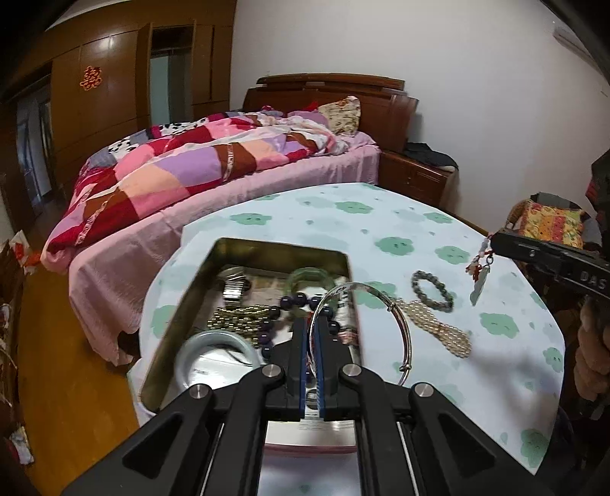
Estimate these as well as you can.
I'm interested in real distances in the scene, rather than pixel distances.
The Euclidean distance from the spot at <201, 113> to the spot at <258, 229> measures 133 inches.
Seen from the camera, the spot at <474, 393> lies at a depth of 7 inches.
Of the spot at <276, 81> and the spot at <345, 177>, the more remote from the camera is the spot at <276, 81>.
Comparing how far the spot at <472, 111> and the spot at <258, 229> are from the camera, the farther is the spot at <472, 111>.
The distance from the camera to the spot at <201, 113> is 102 inches.
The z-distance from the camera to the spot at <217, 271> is 10 inches.
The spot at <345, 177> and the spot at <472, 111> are 49 inches apart.
